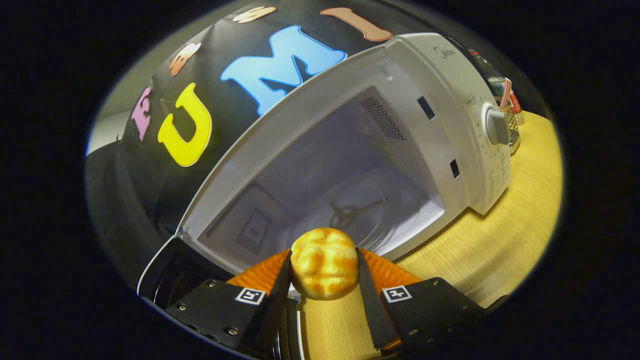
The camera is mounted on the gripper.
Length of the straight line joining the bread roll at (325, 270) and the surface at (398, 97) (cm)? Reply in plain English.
Taking depth into account, the bread roll at (325, 270) and the surface at (398, 97) are 15.4 centimeters apart.

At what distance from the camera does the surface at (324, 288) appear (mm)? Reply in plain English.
Looking through the camera, the surface at (324, 288) is about 95 millimeters away.

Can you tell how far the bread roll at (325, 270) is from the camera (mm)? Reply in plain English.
The bread roll at (325, 270) sits 102 millimeters from the camera.

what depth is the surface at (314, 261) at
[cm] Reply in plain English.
The surface at (314, 261) sits 10.6 centimeters from the camera.

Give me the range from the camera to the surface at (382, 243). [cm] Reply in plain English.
Seen from the camera, the surface at (382, 243) lies at a depth of 17.8 centimeters.

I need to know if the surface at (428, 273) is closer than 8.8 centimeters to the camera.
No

